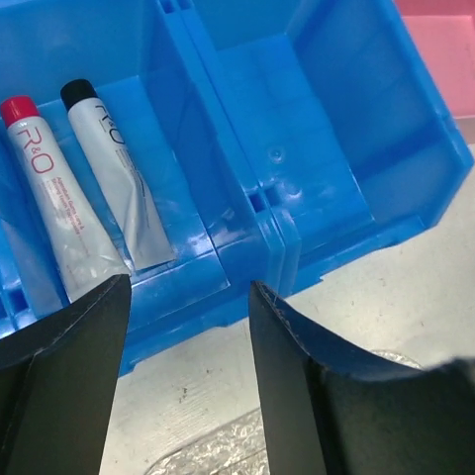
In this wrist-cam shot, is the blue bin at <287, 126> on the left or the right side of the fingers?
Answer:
right
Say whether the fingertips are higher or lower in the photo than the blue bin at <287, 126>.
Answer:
lower
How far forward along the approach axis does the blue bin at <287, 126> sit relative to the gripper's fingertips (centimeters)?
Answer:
23.1
